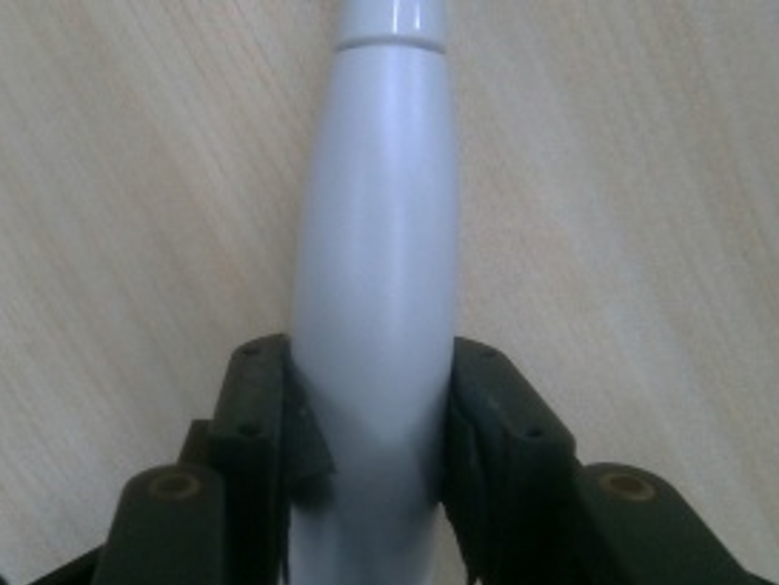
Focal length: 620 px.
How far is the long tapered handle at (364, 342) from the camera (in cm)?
9.0
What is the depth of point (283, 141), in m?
0.117
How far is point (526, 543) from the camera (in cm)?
7.4
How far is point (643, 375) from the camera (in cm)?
12.4
